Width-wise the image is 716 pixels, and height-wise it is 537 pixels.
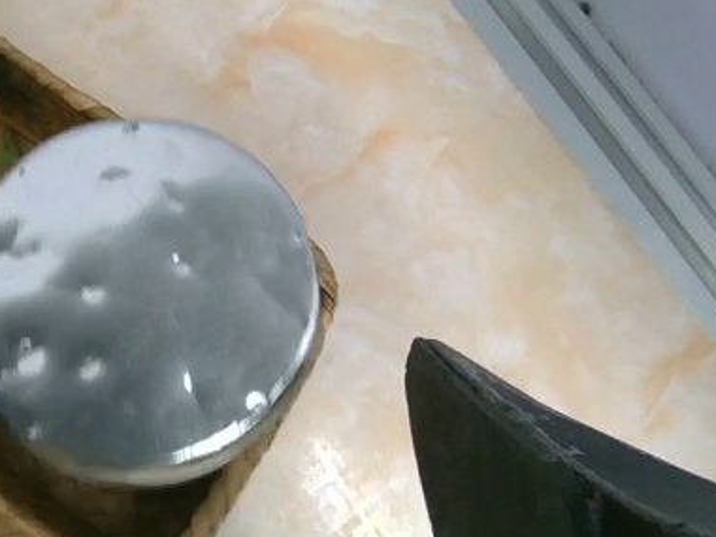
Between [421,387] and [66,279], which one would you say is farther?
[421,387]

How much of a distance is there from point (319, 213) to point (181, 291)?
172 millimetres

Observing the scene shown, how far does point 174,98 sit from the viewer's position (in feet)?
0.95

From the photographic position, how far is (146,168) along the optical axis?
12.9 centimetres

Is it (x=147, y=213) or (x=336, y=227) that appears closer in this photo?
(x=147, y=213)

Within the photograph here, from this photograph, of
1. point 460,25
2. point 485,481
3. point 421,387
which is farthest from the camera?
point 460,25

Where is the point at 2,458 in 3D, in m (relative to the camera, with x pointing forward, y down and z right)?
(0.246, 0.061, -0.113)

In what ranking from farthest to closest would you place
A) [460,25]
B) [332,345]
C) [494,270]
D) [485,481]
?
[460,25], [494,270], [332,345], [485,481]

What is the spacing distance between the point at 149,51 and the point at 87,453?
8.27 inches

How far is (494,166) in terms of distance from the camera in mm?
313

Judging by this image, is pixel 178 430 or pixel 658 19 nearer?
pixel 178 430

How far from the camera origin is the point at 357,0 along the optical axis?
0.32 metres

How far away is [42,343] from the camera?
117 millimetres

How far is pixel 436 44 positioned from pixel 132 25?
0.12 m

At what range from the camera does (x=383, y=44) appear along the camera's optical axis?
0.31m

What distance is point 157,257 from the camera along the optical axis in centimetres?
12.4

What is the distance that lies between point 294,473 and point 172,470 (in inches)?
6.16

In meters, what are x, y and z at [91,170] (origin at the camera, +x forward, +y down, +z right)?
(0.127, -0.016, -0.043)

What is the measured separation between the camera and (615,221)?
1.046 feet

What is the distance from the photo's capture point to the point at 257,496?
0.874 ft

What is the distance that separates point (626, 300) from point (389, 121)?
107 mm

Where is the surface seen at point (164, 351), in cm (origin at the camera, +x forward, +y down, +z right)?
(12.0, 1.3, -2.9)

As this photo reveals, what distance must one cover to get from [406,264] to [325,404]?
0.189ft
